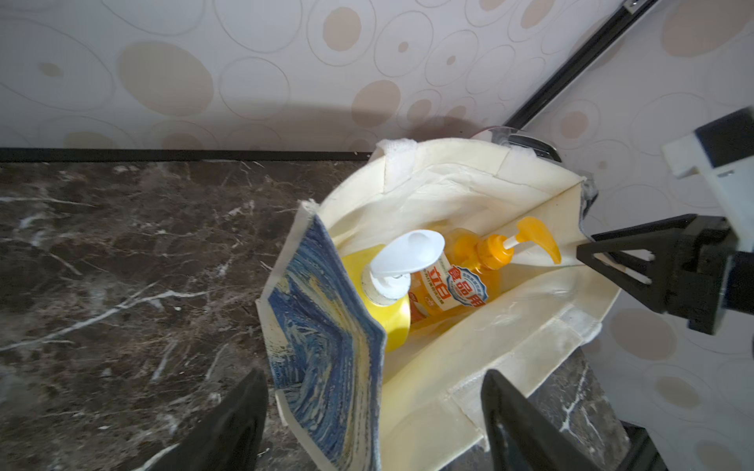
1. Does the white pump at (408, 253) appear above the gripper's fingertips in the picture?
Yes
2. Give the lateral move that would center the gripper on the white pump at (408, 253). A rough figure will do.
Right by 2 cm
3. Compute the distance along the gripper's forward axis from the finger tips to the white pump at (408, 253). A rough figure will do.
7 cm
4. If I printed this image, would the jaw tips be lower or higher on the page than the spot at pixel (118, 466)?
Higher
